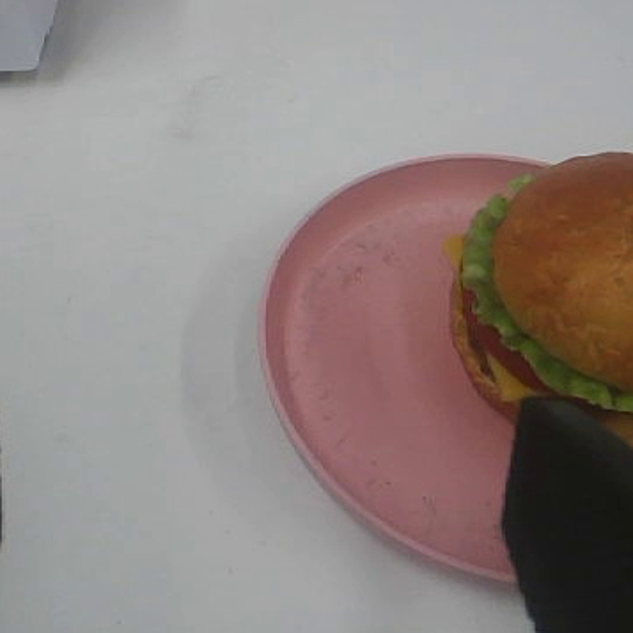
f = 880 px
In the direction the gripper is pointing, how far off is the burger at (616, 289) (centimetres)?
Around 15.8 centimetres forward.
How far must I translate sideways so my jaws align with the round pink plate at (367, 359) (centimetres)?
My estimate is 5.6 centimetres right.
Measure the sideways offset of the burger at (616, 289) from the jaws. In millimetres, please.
121 millimetres right or so.
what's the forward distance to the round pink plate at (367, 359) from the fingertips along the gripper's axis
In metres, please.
Around 0.244 metres to go.
